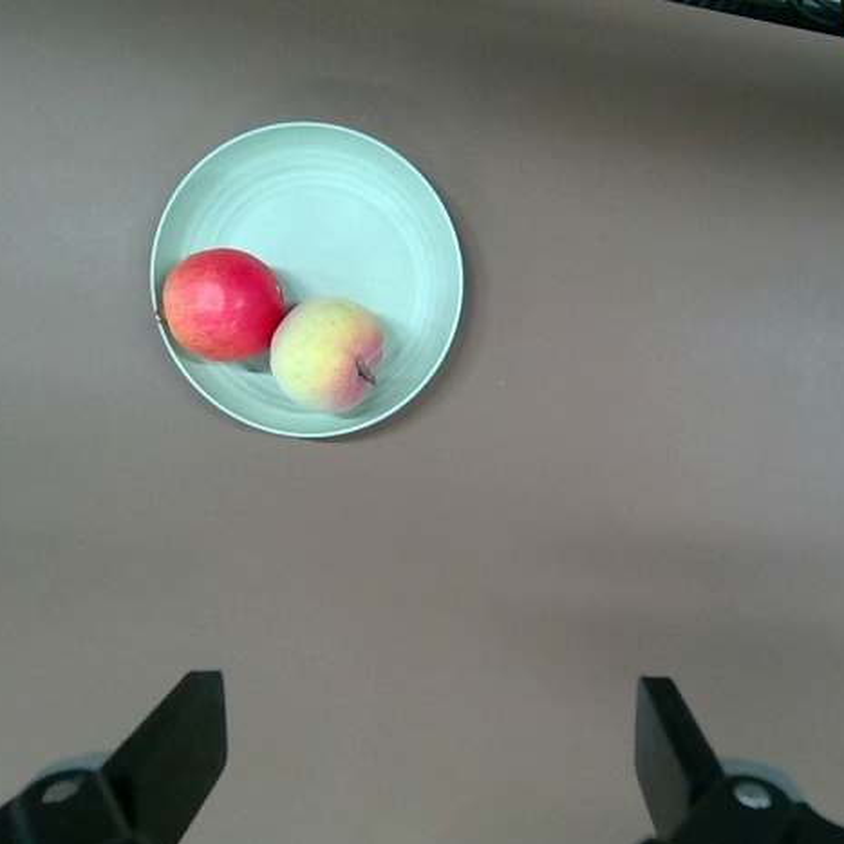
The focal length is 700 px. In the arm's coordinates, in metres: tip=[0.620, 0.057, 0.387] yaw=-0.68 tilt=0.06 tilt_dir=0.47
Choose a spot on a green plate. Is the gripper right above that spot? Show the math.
Green plate: pixel (320, 199)
Going straight down, the gripper lands at: (452, 484)
Offset right in the image ≈ -0.096 m
Offset up in the image ≈ 0.218 m
Image right, in the arm's axes = (cos(yaw), sin(yaw)) = (cos(-0.68), sin(-0.68)) = (0.778, -0.629)
Image up, in the arm's axes = (-sin(yaw), cos(yaw)) = (0.629, 0.778)
Move = offset right * image right + offset up * image up = -0.096 * (0.778, -0.629) + 0.218 * (0.629, 0.778) = (0.062, 0.230) m
Goal = tip + move = (0.620, 0.057) + (0.062, 0.230) = (0.682, 0.287) m
Distance to move = sqrt(0.062^2 + 0.230^2) = 0.238 m
Lined up (within 0.02 m)? 0.238 >= 0.02, so no
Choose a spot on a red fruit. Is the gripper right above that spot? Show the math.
Red fruit: pixel (223, 302)
Going straight down, the gripper lands at: (452, 484)
Offset right in the image ≈ -0.150 m
Offset up in the image ≈ 0.132 m
Image right, in the arm's axes = (cos(yaw), sin(yaw)) = (cos(-0.68), sin(-0.68)) = (0.778, -0.629)
Image up, in the arm's axes = (-sin(yaw), cos(yaw)) = (0.629, 0.778)
Move = offset right * image right + offset up * image up = -0.150 * (0.778, -0.629) + 0.132 * (0.629, 0.778) = (-0.034, 0.197) m
Goal = tip + move = (0.620, 0.057) + (-0.034, 0.197) = (0.586, 0.254) m
Distance to move = sqrt((-0.034)^2 + 0.197^2) = 0.200 m
Lined up (within 0.02 m)? 0.200 >= 0.02, so no
